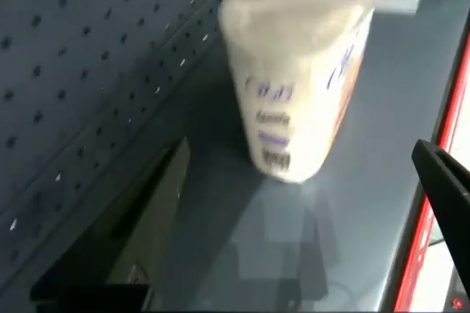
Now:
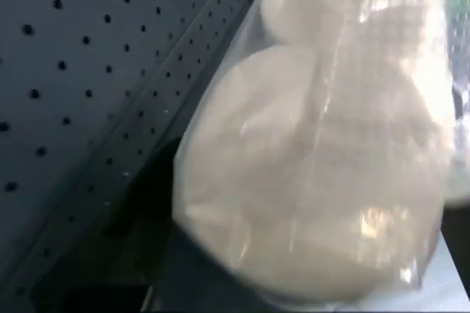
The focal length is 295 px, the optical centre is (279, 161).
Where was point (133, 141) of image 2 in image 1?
[180, 53]
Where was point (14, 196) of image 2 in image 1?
[105, 63]
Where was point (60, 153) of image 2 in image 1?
[133, 43]
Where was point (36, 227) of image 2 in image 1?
[113, 90]
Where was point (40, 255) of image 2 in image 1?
[112, 112]
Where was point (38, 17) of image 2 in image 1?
out of view
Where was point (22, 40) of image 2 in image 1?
out of view
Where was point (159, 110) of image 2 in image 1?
[201, 34]
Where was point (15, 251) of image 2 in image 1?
[100, 101]
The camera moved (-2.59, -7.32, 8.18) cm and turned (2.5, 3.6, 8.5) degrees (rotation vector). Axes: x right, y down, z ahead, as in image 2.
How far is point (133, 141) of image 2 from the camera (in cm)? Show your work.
Same point in image 1: (180, 53)
Lens distortion: small
Without the rotation = (180, 53) rotated by (-2.5, -3.6, -8.5) degrees = (146, 82)
Shift in y = 82 - 141 = -59 px
Pixels from centre = 82 - 161 = -79 px
Depth = (focal length * move down - pixels from centre * move ahead) / shift = (295 * (-7.32) - (-79) * 8.18) / (-59) = (-2159.4 - (-646.22)) / (-59) = -1513.18 / (-59) = 25.6 cm
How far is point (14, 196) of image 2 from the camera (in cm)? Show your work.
Same point in image 1: (105, 63)
Lens distortion: small
Without the rotation = (105, 63) rotated by (-2.5, -3.6, -8.5) degrees = (69, 102)
Shift in y = 102 - 196 = -94 px
Pixels from centre = 102 - 161 = -59 px
Depth = (focal length * move down - pixels from centre * move ahead) / shift = (295 * (-7.32) - (-59) * 8.18) / (-94) = (-2159.4 - (-482.62)) / (-94) = -1676.78 / (-94) = 17.8 cm
